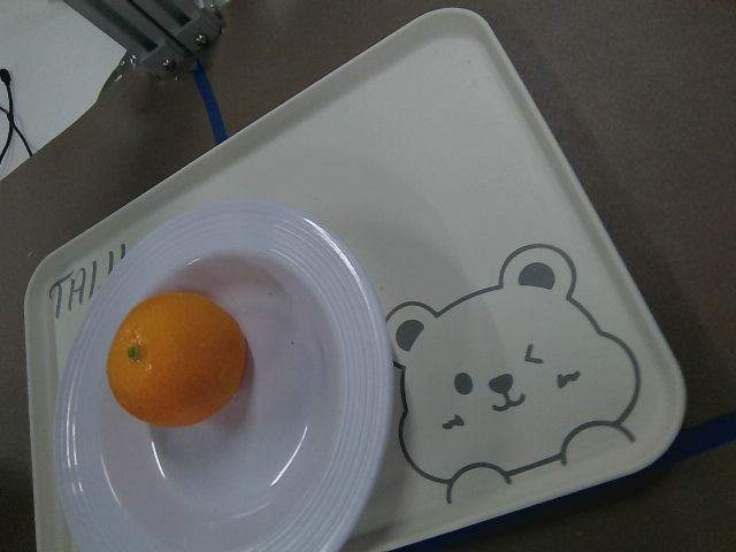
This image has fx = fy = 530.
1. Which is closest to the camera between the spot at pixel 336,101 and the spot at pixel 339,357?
The spot at pixel 339,357.
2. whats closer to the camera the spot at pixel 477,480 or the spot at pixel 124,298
The spot at pixel 477,480.
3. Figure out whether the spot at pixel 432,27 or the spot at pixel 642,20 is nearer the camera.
The spot at pixel 642,20.
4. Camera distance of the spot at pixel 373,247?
28.9 cm.
